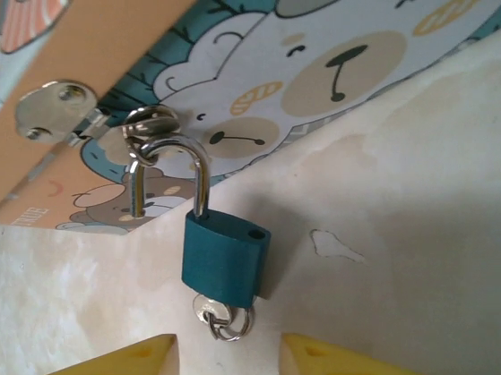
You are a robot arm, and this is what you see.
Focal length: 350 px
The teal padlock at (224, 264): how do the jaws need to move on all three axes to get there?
0.002 metres left, then 0.020 metres up, then 0.012 metres forward
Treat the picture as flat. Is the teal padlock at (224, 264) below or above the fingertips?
above
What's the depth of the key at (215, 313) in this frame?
0.120 metres
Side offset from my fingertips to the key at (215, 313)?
0.005 metres left
